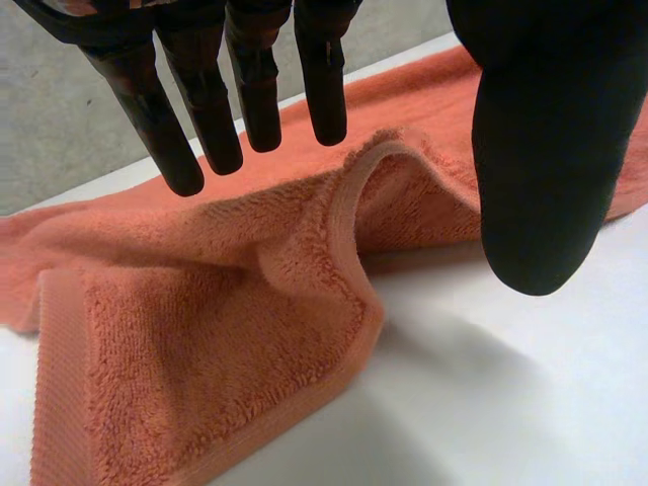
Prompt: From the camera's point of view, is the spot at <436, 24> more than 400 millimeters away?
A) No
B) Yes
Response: B

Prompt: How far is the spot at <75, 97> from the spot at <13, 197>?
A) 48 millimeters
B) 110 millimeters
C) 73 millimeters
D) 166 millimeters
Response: D

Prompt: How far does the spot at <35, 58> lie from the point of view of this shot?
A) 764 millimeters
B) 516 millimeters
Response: B

